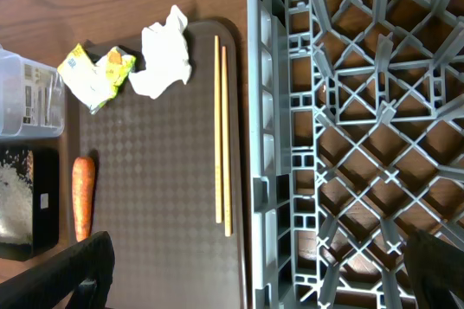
Q1. What's the remaining forward stroke to the orange carrot? Reply in plain English.
A1. Still 29.2cm.

Q2. How far must the arm move sideways so the gripper is aligned with the orange carrot? Reply in plain English.
A2. 26.6cm left.

